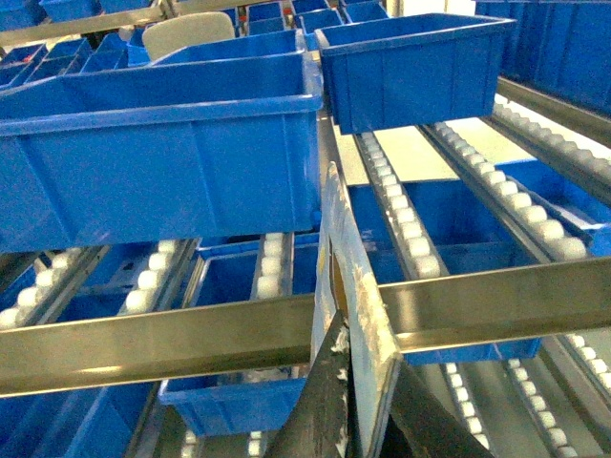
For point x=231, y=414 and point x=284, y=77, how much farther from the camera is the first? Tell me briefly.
About 12.3 centimetres further away.
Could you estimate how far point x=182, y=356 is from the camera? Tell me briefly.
Around 40.2 centimetres.
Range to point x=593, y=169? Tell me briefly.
It's about 56.0 centimetres away.
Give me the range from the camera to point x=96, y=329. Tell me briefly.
About 39.0 centimetres.
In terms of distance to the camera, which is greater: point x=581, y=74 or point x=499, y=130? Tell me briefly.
I'd go with point x=499, y=130.
